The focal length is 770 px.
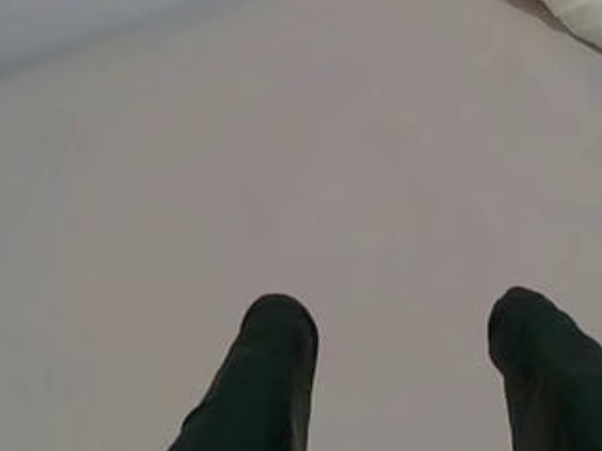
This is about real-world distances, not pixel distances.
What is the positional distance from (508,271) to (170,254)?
0.842 ft

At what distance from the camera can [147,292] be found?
58.2 cm

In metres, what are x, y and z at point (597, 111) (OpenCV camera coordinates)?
(0.256, -0.098, 0.649)

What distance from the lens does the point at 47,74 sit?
0.819 meters

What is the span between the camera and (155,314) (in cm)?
56.5

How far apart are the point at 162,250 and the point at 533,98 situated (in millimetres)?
348

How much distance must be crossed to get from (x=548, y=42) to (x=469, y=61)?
0.264 feet

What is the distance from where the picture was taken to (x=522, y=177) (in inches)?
23.96

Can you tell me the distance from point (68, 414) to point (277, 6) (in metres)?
0.507

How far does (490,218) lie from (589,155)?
10.9 centimetres

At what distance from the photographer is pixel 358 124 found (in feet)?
2.248

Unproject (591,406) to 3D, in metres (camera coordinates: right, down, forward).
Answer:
(0.028, 0.018, 0.074)

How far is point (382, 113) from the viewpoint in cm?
69.1

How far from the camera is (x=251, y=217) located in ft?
2.038

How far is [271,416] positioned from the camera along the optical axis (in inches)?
3.03

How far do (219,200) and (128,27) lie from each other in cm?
31.7

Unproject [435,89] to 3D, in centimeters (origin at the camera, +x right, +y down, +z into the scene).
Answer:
(12.4, -12.7, 70.5)

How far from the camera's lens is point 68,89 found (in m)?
0.795
